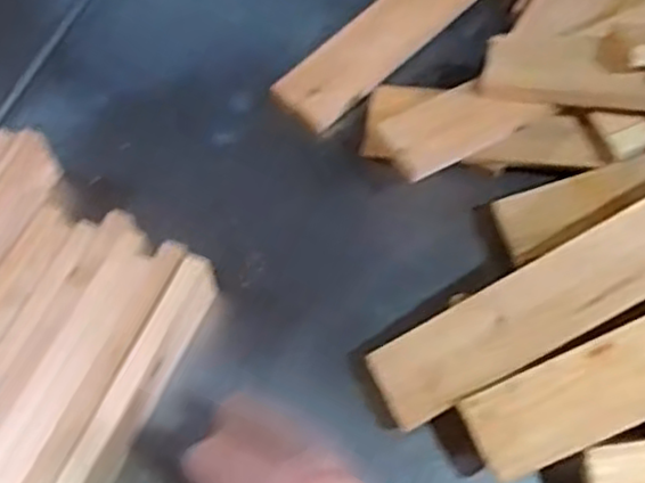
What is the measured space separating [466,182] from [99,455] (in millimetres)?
417

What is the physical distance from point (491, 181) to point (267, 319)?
0.855 feet

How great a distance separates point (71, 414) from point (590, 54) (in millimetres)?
543

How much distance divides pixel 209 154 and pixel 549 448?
0.428 meters

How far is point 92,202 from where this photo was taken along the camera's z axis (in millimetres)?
757

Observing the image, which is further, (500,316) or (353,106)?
(353,106)

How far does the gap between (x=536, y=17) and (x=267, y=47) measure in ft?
0.969

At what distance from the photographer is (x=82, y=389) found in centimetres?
60.2

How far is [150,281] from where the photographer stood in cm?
64.0

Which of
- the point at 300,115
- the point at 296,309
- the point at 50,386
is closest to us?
the point at 50,386

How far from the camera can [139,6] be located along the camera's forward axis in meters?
0.860

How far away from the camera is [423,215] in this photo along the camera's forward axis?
2.519 feet

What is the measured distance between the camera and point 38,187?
68.2cm

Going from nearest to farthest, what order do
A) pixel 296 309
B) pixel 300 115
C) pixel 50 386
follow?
pixel 50 386
pixel 296 309
pixel 300 115

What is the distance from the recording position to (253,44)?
2.796 ft

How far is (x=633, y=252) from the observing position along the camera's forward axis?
2.037 feet

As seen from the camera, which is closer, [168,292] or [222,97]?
[168,292]

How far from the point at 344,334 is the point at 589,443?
22.6cm

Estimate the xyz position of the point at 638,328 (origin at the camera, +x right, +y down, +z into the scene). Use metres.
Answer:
(0.245, 0.067, 0.599)

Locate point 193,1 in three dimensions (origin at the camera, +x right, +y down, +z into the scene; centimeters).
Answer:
(-14.5, -27.0, 87.0)

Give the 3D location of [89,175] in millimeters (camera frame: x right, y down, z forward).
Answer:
(-227, -64, 764)

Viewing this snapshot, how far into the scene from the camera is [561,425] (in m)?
0.580

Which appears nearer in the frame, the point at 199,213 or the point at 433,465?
the point at 433,465
